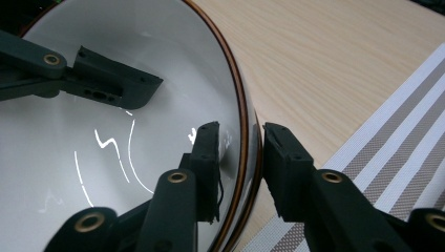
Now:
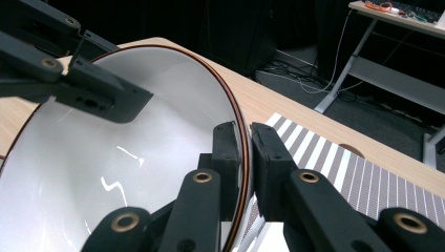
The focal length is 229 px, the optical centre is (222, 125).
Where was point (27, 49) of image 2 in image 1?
moved
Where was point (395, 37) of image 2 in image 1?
out of view
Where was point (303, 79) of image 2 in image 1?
[428, 7]
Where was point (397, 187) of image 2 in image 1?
out of view
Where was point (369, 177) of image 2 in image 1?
out of view
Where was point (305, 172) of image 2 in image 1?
on the gripper
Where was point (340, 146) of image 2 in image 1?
out of view
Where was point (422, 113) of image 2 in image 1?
out of view
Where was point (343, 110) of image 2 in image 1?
out of view
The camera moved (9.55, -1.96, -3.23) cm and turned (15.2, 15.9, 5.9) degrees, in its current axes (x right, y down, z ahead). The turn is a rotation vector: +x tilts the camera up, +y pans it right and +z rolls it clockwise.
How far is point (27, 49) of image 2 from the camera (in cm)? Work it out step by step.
In image 1: it moved, so can't triangulate
Estimated depth: about 9.3 cm
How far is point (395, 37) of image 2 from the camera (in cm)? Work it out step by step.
In image 1: out of view, so can't triangulate
Estimated depth: about 153.6 cm
